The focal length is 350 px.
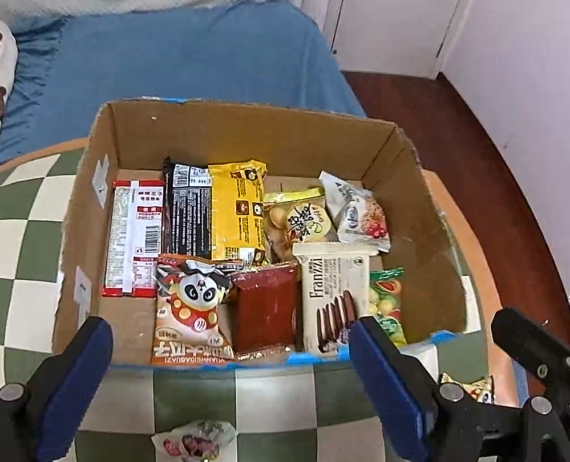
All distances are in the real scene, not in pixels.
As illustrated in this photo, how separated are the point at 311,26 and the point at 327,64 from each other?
10.78 inches

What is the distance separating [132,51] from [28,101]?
437 mm

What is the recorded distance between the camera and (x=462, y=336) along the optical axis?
383mm

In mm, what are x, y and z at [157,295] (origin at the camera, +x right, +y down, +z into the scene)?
(-109, 57, 290)

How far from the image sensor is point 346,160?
1.387 feet

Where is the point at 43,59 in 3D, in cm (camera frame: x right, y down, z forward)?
(-99.0, -74.7, 112.3)

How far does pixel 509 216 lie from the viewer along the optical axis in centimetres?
169.7

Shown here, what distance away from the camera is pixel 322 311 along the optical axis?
30.5 centimetres

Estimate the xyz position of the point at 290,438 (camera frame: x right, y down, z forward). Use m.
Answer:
(0.011, 0.194, 0.294)

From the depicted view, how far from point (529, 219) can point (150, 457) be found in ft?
7.094

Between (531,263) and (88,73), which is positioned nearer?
(88,73)

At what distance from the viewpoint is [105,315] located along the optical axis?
0.966 feet

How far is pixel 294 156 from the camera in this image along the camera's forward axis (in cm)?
40.7

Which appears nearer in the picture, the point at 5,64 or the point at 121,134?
the point at 121,134

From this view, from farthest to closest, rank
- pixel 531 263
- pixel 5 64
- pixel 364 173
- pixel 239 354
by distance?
pixel 531 263, pixel 5 64, pixel 364 173, pixel 239 354

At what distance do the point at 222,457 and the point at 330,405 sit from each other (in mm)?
114

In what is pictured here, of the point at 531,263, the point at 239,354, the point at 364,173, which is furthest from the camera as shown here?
the point at 531,263

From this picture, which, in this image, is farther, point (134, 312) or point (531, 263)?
point (531, 263)

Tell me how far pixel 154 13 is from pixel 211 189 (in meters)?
1.361

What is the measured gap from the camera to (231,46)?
112.6 centimetres

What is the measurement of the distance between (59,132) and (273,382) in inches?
40.21

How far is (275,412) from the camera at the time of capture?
30.3 centimetres

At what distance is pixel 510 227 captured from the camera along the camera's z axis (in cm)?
165.7
